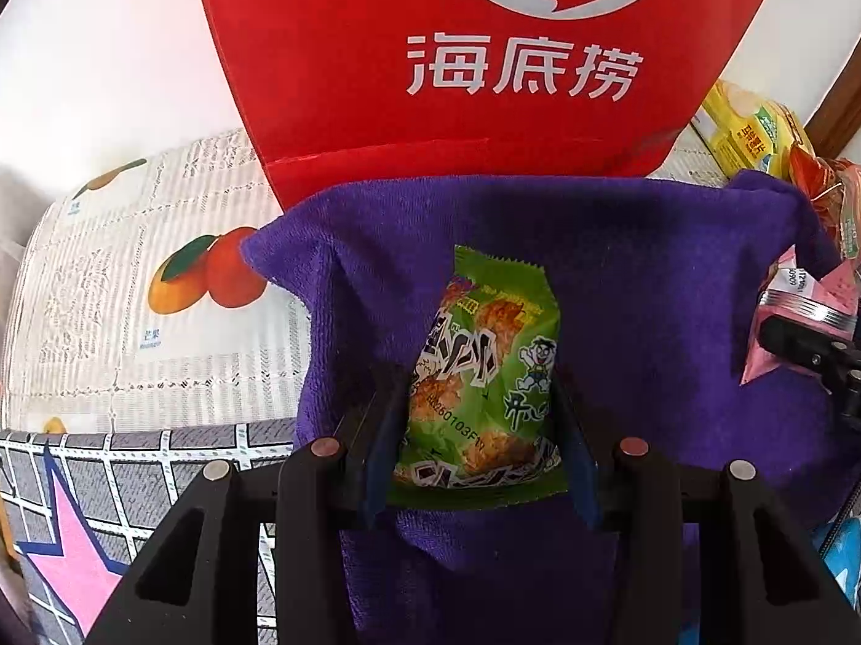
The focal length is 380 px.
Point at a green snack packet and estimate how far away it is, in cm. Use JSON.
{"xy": [484, 375], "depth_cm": 9.7}
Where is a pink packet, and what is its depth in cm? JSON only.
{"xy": [799, 300], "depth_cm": 13.9}
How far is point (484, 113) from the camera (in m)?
0.146
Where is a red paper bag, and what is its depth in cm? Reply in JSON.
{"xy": [484, 5], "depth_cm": 10.0}
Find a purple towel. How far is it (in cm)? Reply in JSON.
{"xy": [639, 270], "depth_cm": 18.9}
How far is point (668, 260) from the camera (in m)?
0.194
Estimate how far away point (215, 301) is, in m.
0.157
